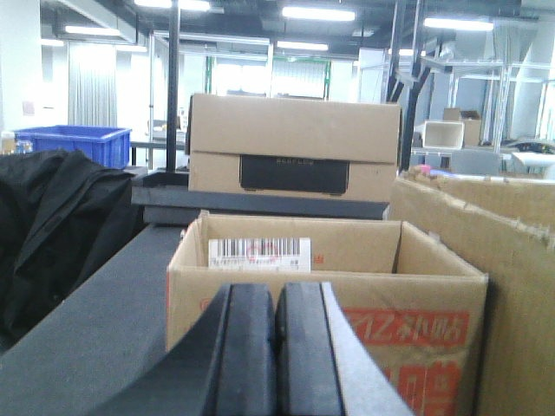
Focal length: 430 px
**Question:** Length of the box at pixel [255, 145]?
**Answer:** 18.0 inches

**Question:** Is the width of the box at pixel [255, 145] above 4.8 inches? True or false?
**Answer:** true

